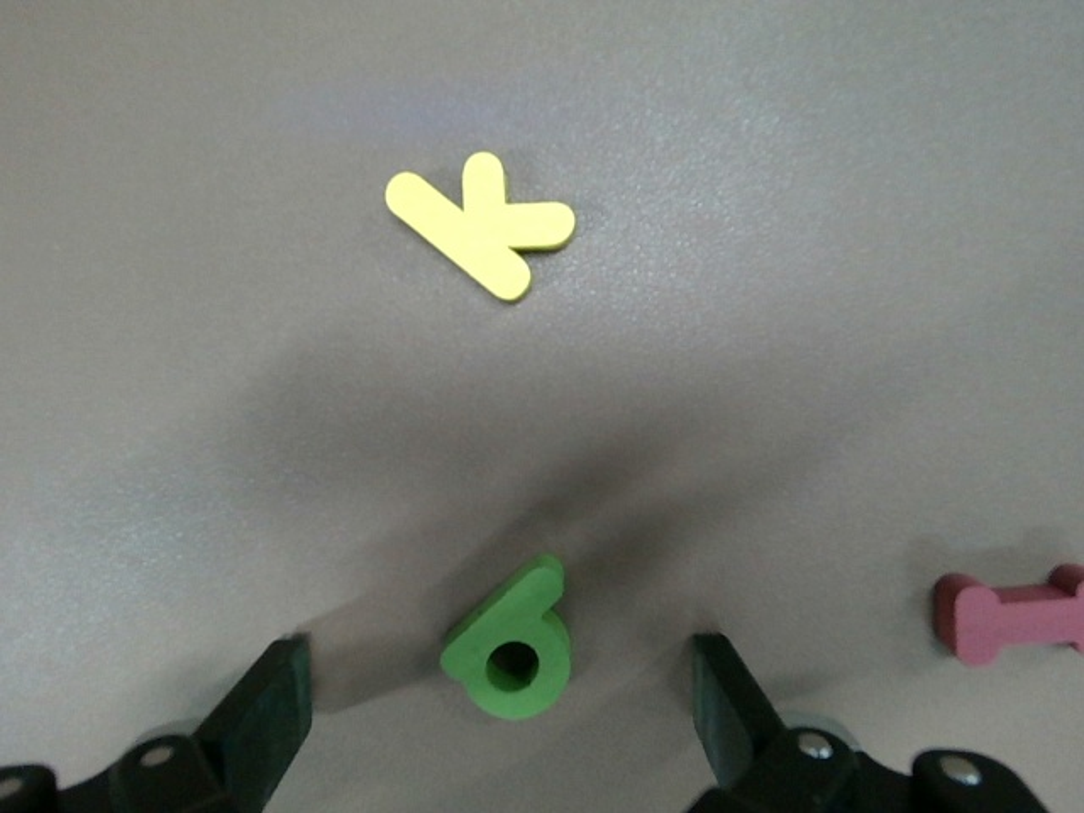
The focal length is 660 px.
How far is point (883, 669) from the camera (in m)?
0.140
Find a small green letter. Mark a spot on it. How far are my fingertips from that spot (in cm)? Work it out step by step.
Where the fingertips would meet: at (502, 647), depth ~ 16.4 cm
Small green letter: at (510, 651), depth ~ 14.4 cm
Ahead = object depth - fingertip depth = 14.4 - 16.4 = -2.0 cm
Right of the fingertips ~ 0.3 cm
Down from the fingertips ~ -0.7 cm
Straight-line distance = sqrt(ahead**2 + right**2 + down**2) = sqrt((-2.0)**2 + 0.3**2 + (-0.7)**2) = 2.1 cm
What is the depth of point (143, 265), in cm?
13.6
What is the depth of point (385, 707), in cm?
14.5
